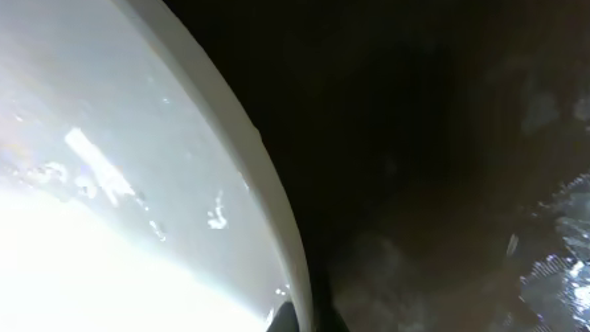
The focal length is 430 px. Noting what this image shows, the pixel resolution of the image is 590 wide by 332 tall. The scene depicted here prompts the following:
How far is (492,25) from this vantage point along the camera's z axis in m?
0.065

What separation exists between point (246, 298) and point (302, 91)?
0.168ft

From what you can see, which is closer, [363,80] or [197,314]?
[363,80]

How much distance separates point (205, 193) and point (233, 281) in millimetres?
23

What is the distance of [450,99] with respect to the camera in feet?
0.236

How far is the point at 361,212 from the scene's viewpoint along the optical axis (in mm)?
88

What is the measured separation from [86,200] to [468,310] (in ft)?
0.312

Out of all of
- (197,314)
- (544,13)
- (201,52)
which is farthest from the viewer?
(197,314)

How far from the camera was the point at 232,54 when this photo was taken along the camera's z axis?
0.082m

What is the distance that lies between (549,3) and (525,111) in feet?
0.055

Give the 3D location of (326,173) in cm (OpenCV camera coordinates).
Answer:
(0.6, 0.2, 8.7)

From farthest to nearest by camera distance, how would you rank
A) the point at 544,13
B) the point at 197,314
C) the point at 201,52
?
the point at 197,314 > the point at 201,52 > the point at 544,13

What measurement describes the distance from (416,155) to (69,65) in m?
0.075

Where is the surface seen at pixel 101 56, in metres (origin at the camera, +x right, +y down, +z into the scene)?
(-0.039, -0.022, 0.088)

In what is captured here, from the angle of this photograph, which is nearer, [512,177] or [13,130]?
[512,177]

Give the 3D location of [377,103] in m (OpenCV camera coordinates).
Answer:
(0.015, -0.011, 0.077)

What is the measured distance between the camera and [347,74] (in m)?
0.076

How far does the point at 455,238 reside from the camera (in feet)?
0.273

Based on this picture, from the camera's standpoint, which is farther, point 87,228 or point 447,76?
point 87,228

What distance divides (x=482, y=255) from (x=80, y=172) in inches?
3.76

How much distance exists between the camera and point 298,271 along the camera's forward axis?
0.281 ft

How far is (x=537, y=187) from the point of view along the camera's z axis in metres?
0.073

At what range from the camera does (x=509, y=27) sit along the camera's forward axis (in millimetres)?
64
